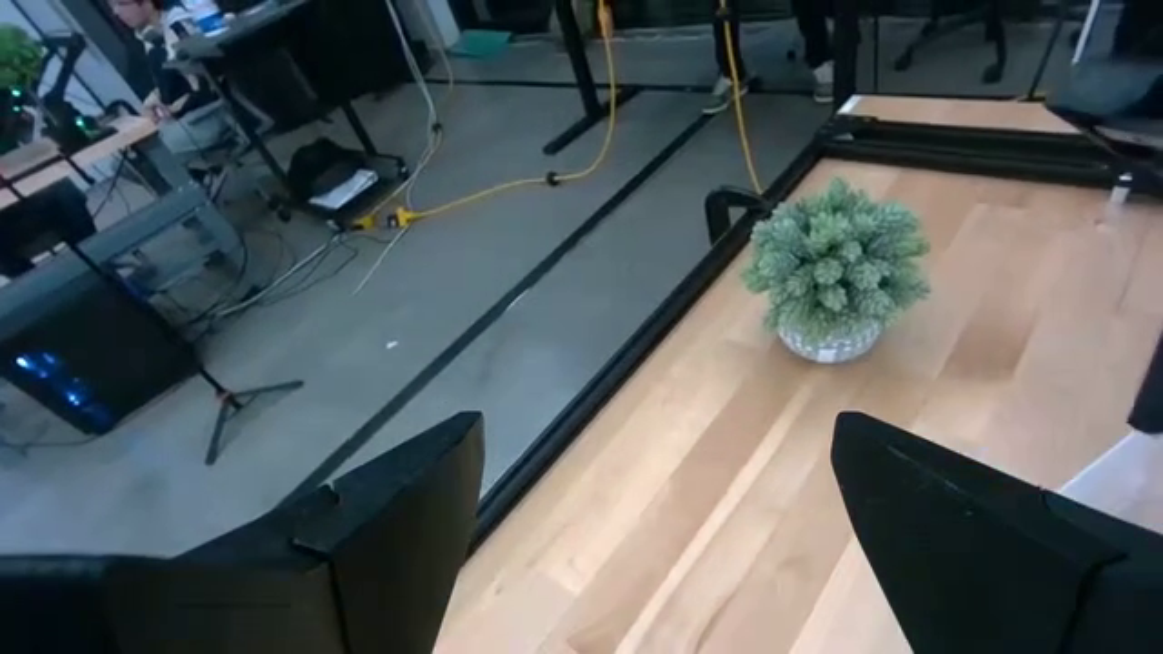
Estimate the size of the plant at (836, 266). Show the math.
Real span ≈ 13.7 cm
Endpoints: (769, 299), (920, 226)
Span in pixels = √((920 − 769)² + (299 − 226)²) = 168 px
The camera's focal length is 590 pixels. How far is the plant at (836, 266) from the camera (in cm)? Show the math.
Distance from the camera = focal length × real span ÷ span in pixels = 590 × 13.7 ÷ 168 = 48.1 cm
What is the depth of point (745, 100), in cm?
289.9
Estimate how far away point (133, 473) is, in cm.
201.3
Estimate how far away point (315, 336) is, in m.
2.361
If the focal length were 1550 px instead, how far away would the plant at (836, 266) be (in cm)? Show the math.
Distance from the camera = focal length × real span ÷ span in pixels = 1550 × 13.7 ÷ 168 = 126.4 cm
